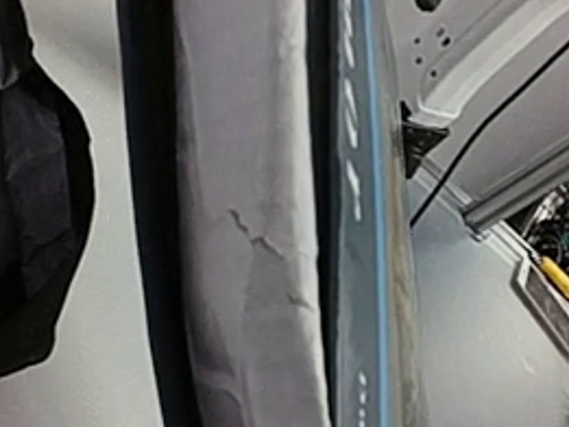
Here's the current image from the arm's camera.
Range to the spot at (428, 105)?
(A) 3008 mm
(B) 980 mm
(C) 1717 mm
(D) 560 mm
-> D
From where the camera stands, is the spot at (29, 288) or the spot at (293, 295) closer?
(A) the spot at (293, 295)
(B) the spot at (29, 288)
-> A
Distance of the spot at (158, 22) from the lens?
(A) 80 mm
(B) 43 mm
-> A
